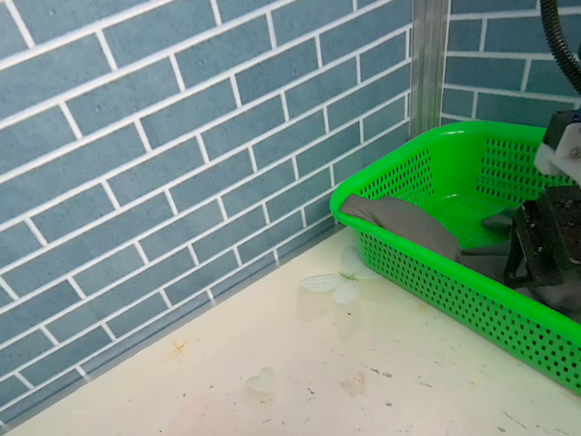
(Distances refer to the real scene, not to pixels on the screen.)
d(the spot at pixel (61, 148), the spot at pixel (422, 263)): 403 millimetres
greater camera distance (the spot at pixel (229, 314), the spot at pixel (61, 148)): the spot at pixel (229, 314)
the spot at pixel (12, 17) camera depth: 314 millimetres
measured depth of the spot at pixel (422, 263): 396 millimetres
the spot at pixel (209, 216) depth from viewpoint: 497 millimetres
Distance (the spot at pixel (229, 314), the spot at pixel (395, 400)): 235 millimetres
